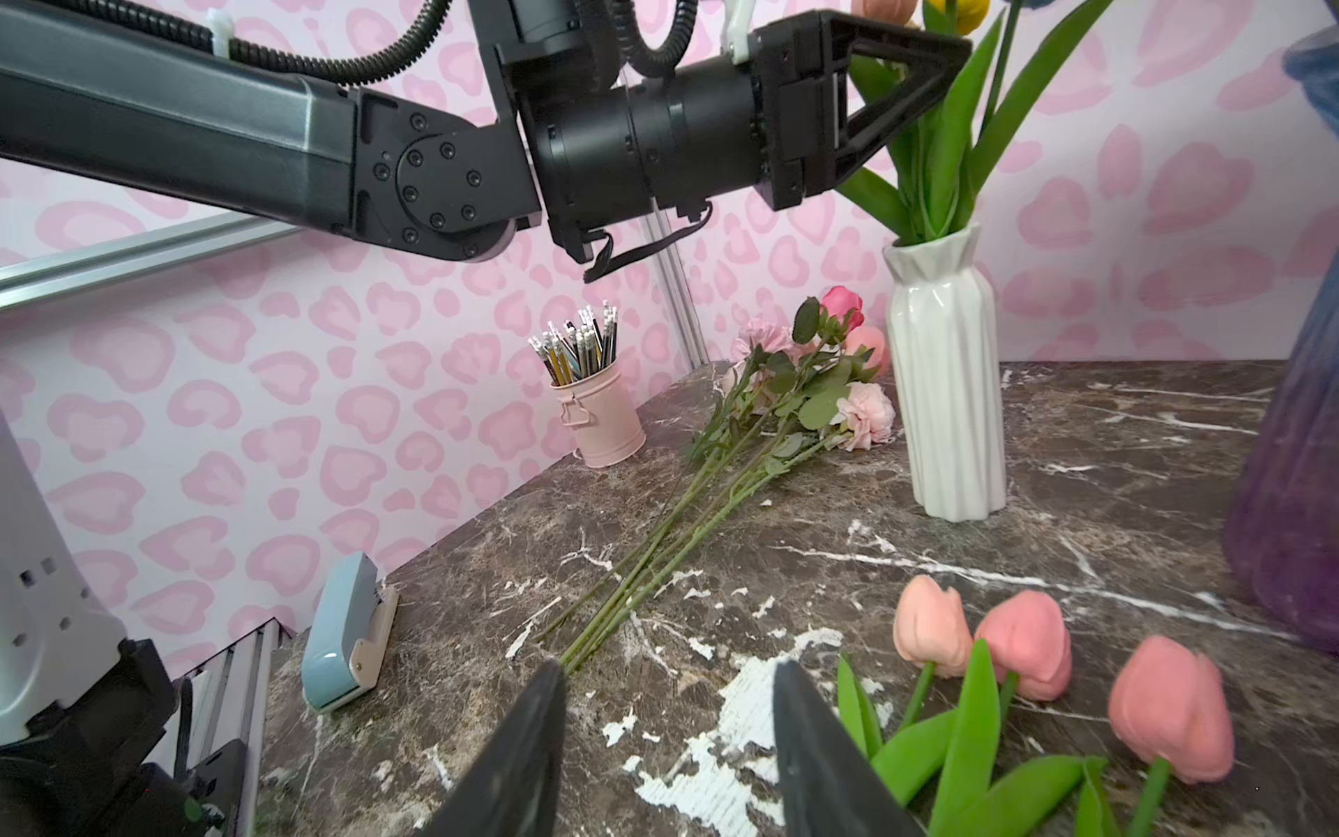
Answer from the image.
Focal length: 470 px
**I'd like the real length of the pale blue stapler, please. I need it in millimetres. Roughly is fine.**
~140 mm.

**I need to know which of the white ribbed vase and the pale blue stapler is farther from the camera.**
The pale blue stapler.

